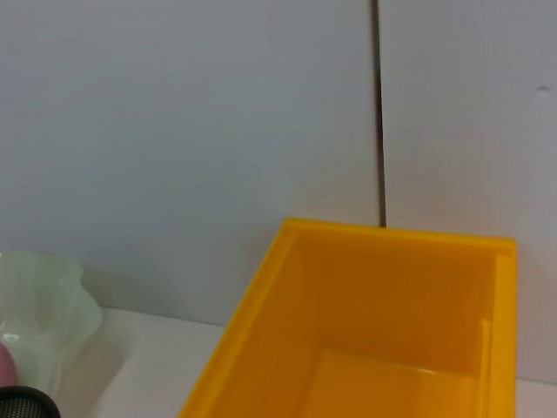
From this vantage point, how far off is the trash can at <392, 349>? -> ~37.5 cm
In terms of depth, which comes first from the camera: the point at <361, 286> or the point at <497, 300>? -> the point at <497, 300>
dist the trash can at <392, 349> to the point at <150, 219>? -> ~19.9 cm
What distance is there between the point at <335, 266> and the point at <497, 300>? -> ~10.3 cm
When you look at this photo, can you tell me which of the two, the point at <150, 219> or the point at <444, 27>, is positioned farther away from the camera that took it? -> the point at <150, 219>
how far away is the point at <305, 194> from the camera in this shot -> ~32.8 cm
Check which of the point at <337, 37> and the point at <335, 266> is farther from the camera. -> the point at <335, 266>
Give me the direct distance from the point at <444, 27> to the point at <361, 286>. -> ~16.9 cm
